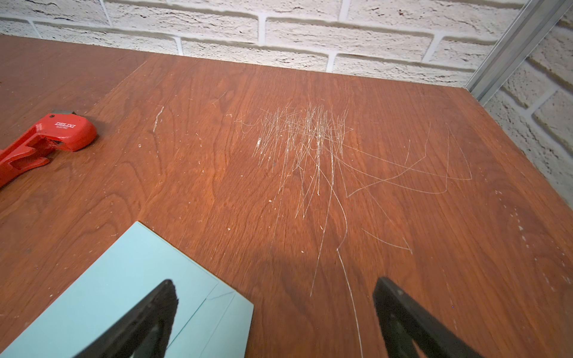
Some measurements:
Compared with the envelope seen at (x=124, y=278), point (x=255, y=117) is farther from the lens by thirteen centimetres.
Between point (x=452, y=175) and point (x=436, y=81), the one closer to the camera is point (x=452, y=175).
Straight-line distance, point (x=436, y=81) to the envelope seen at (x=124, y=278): fifty-six centimetres.
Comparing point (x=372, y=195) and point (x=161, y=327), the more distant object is point (x=372, y=195).
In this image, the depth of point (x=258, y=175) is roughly twenty-two centimetres.
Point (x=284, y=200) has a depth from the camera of twenty-one centimetres.
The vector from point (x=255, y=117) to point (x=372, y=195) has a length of eighteen centimetres.
